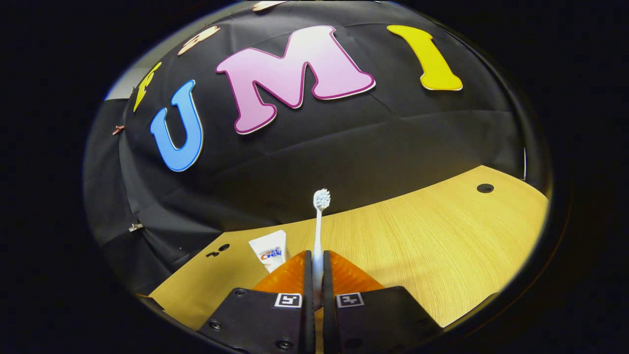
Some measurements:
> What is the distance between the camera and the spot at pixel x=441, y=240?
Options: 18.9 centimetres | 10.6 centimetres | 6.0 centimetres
18.9 centimetres
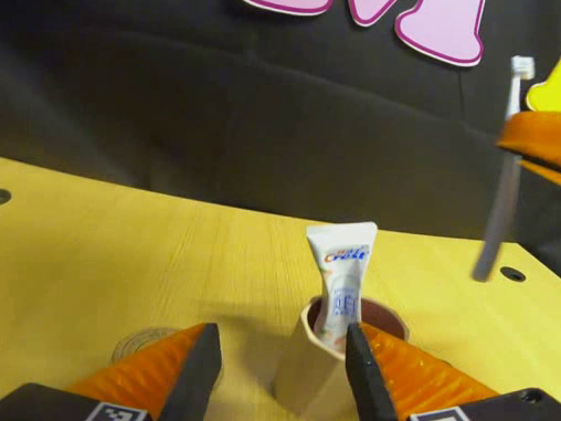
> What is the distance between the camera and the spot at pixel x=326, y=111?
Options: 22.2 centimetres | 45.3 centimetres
45.3 centimetres
